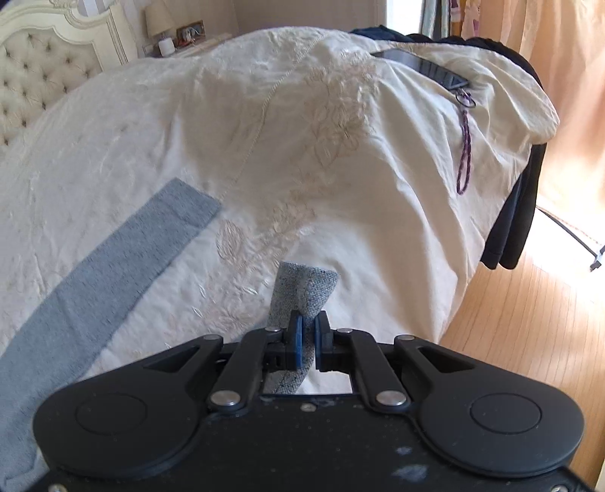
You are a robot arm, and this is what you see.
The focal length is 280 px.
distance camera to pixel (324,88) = 32.5cm.
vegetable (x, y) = Vegetable not visible.
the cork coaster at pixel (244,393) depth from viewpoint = No cork coaster in view.
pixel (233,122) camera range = 44.0cm.
